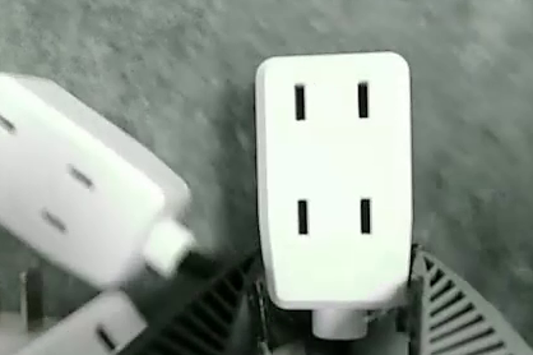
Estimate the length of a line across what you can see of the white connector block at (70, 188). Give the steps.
Physical size ≈ 3.1 cm
Endpoints: (31, 245), (115, 126)
Apparent size = √((115 − 31)² + (245 − 126)²) = 146 px
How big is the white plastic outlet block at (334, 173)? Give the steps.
Physical size ≈ 4.9 cm
Endpoints: (332, 55), (338, 307)
Apparent size = √((338 − 332)² + (307 − 55)²) = 252 px
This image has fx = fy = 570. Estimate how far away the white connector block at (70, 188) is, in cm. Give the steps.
Distance = focal length × physical size ÷ apparent size = 570 × 3.1 ÷ 146 = 12.1 cm
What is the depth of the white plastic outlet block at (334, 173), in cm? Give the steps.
Distance = focal length × physical size ÷ apparent size = 570 × 4.9 ÷ 252 = 11.1 cm
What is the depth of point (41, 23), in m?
0.141
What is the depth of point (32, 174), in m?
0.123
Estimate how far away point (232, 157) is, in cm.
13.4
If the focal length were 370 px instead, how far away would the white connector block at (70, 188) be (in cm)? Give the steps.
Distance = focal length × physical size ÷ apparent size = 370 × 3.1 ÷ 146 = 7.9 cm
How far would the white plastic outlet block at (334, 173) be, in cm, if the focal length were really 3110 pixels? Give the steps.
Distance = focal length × physical size ÷ apparent size = 3110 × 4.9 ÷ 252 = 60.5 cm
